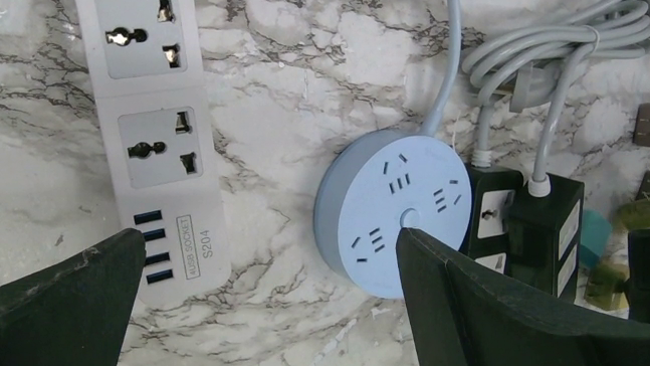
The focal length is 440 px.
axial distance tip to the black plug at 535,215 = 87 mm
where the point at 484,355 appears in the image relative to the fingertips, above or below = Below
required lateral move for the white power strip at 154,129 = Left
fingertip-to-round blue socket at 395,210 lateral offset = Right by 71 mm
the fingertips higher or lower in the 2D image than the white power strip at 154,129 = Lower
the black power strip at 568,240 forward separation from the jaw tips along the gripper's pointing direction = 82 mm
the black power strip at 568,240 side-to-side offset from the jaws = Right by 202 mm
